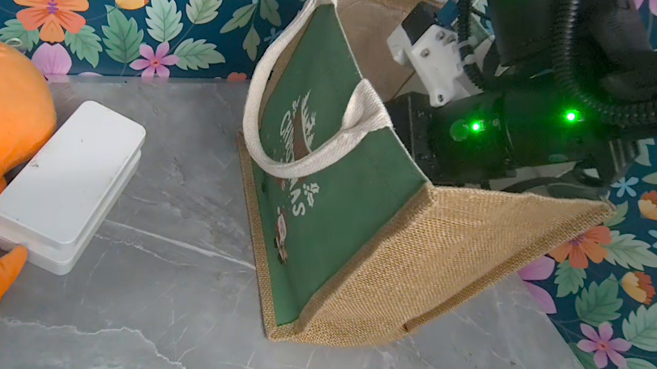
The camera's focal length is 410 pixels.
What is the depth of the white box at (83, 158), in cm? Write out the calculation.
True size: about 13.8 cm
Opposite edges: (26, 247), (114, 111)
Size in pixels = sqrt((114 - 26)^2 + (247 - 111)^2) = 162 px
Depth = focal length * true size / size in pixels = 410 * 13.8 / 162 = 34.9 cm
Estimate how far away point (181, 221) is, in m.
0.430
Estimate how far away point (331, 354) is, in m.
0.413
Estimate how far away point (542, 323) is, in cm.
56.9
